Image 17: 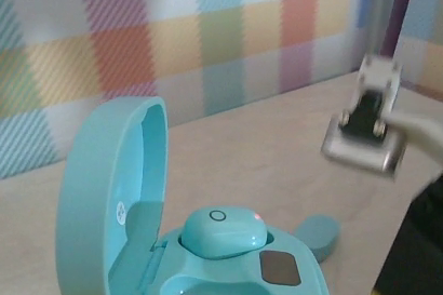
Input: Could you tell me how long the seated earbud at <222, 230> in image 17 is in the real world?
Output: 0.021 m.
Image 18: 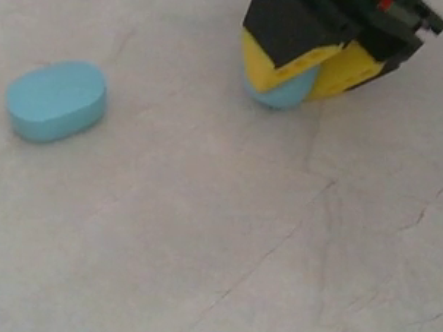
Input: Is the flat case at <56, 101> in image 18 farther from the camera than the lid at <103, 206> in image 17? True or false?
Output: True.
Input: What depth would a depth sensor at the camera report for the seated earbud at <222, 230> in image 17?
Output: 0.097 m.
